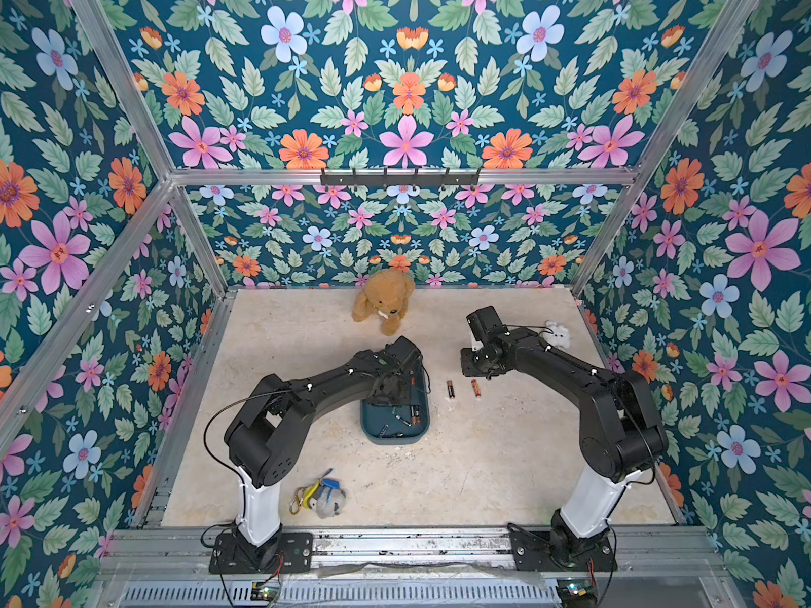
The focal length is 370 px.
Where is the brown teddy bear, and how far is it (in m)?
(385, 296), 0.978 m
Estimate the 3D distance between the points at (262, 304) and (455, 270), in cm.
63.7
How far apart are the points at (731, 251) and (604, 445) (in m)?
0.544
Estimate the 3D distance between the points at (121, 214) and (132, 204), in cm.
4.5
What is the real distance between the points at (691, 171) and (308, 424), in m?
0.962
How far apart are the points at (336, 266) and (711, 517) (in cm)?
110.1
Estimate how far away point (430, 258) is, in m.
1.187
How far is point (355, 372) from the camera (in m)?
0.633
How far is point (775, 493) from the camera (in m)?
0.646
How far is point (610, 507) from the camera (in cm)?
58.5
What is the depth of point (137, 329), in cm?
87.6
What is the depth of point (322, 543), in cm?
76.8
